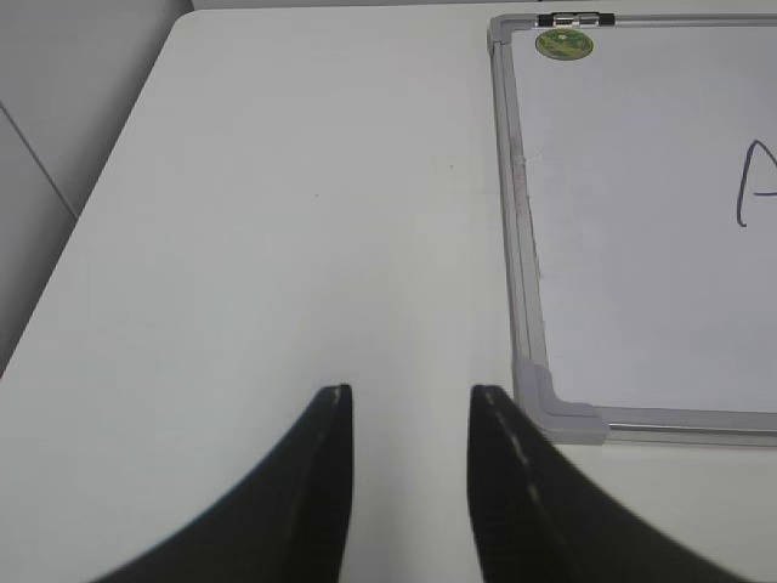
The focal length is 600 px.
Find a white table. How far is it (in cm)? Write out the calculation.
Pixel: (305, 219)
Edge pixels: (45, 293), (505, 293)
Apparent size = 505 − 45 = 460 px
Actual size ≈ 33.4 cm
Distance from the camera = focal length × actual size / apparent size = 600 × 33.4 / 460 = 43.6 cm
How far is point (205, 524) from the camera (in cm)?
7.3
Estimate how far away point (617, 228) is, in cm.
45.1
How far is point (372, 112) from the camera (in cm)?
56.2
